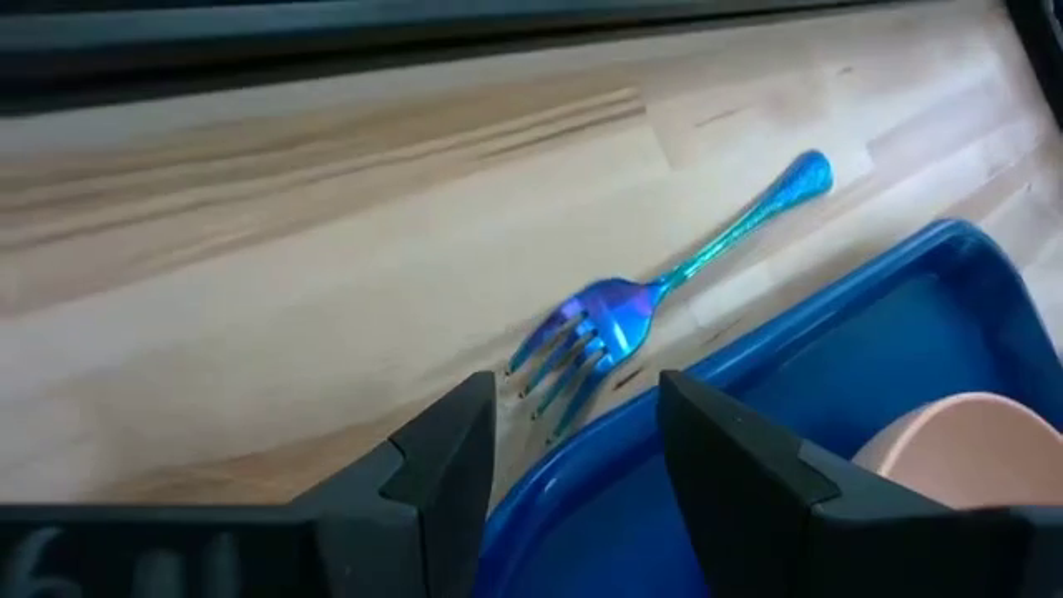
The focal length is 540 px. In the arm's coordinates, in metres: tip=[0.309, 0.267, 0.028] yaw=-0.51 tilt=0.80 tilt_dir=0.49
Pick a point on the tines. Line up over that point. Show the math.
Tines: at (568, 352)
Spot straight below the gripper: (511, 412)
Error right in the image ~ 0.017 m
Error up in the image ~ 0.017 m
Image right, in the arm's axes = (cos(yaw), sin(yaw)) = (cos(-0.51), sin(-0.51)) = (0.873, -0.488)
Image up, in the arm's axes = (-sin(yaw), cos(yaw)) = (0.488, 0.873)
Move = error right * image right + error up * image up = 0.017 * (0.873, -0.488) + 0.017 * (0.488, 0.873) = (0.023, 0.007) m
New position = tip + move = (0.309, 0.267) + (0.023, 0.007) = (0.332, 0.274) m
Distance to move = sqrt(0.023**2 + 0.007**2) = 0.024 m
Already lined up (within 0.02 m)? 0.024 >= 0.02, so no
